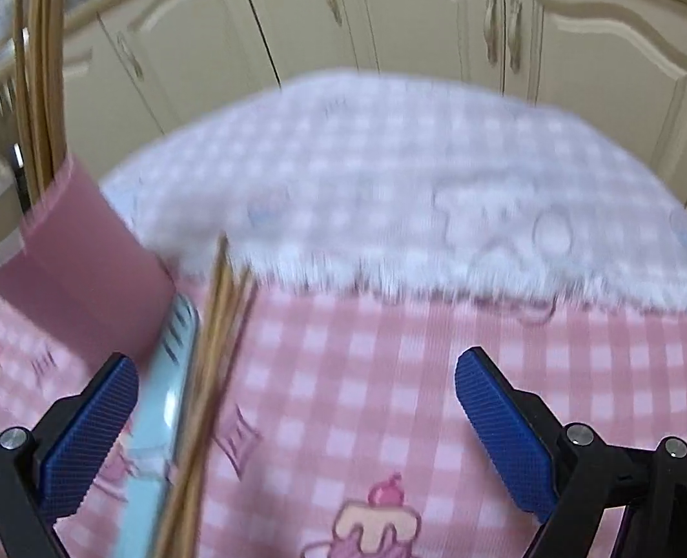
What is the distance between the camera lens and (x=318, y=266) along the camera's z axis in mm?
218

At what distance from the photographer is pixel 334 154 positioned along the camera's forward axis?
0.872ft

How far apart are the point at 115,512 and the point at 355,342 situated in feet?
0.52

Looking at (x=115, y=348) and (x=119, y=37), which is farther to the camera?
(x=119, y=37)

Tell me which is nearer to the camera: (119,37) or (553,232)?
(553,232)

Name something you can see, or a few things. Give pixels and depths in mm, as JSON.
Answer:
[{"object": "loose chopsticks", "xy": [198, 405], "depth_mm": 180}]

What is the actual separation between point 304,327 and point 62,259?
0.12 m

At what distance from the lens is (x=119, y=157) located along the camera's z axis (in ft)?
3.21

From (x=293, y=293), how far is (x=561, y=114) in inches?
9.17

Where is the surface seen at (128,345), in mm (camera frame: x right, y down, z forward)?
(-116, 39, 194)

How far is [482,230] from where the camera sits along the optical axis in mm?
210

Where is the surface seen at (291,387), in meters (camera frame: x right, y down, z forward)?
(-0.024, 0.053, 0.186)

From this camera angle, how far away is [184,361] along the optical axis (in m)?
0.20

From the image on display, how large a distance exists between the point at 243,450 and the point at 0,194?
0.19m

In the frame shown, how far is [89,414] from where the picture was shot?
0.245 ft

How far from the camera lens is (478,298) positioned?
0.633 ft

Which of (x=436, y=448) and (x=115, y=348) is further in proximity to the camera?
(x=115, y=348)

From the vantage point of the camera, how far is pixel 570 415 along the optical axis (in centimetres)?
15.3
